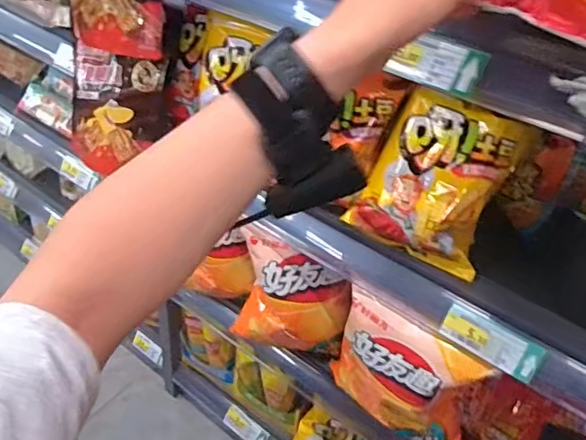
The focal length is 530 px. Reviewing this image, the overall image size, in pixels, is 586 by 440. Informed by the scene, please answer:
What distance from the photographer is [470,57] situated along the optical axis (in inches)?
17.08

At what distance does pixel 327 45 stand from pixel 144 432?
3.387 feet

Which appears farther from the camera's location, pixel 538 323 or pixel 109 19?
pixel 109 19

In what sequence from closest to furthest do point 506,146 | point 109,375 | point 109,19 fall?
point 506,146
point 109,19
point 109,375

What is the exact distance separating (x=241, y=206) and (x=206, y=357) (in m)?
0.771

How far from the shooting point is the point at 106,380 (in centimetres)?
114.6

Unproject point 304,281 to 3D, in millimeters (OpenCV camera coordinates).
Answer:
(15, 81, 705)

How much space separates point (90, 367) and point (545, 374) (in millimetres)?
513

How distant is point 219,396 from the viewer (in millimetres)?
1065

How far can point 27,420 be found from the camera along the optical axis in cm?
24.1

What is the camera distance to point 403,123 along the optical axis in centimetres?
56.5

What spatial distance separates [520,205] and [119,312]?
0.496 meters

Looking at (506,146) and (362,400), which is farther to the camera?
(362,400)

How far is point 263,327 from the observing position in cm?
76.4

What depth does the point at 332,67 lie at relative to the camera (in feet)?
1.058

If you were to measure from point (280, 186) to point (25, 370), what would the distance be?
194 millimetres

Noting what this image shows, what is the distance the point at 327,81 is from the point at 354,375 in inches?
19.21

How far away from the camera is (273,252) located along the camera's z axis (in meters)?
0.705

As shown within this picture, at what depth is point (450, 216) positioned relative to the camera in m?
0.550

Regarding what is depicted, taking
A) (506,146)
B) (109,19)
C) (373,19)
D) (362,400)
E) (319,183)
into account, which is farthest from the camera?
(362,400)

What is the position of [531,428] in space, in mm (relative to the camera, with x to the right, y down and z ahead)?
(299, 262, 691)

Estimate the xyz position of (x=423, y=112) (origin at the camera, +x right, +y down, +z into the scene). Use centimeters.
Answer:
(13.2, -10.9, 55.1)

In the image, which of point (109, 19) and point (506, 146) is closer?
point (506, 146)
